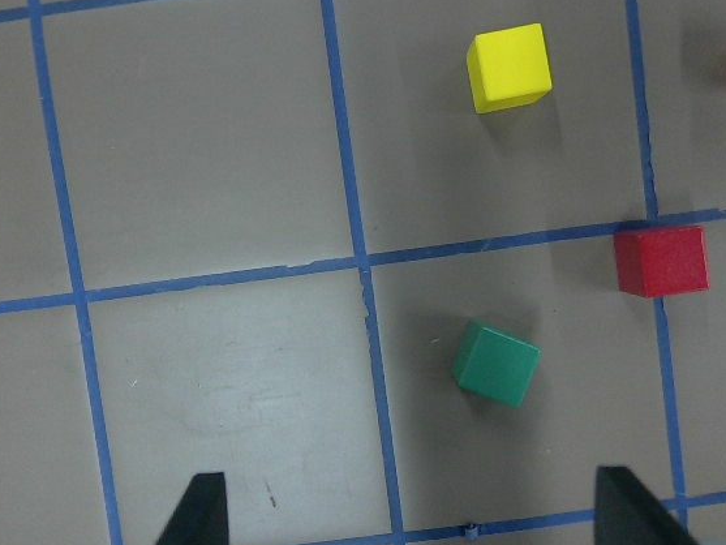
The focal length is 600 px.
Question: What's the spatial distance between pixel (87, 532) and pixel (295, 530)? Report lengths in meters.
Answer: About 0.178 meters

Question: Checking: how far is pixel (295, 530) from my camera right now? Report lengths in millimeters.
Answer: About 516 millimeters

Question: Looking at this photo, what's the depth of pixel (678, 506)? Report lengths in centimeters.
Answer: About 51.3 centimeters

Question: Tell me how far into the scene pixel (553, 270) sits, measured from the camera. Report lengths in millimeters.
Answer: About 501 millimeters

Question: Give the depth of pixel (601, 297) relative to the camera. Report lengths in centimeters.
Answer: About 50.2 centimeters

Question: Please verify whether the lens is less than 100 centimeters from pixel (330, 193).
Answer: Yes

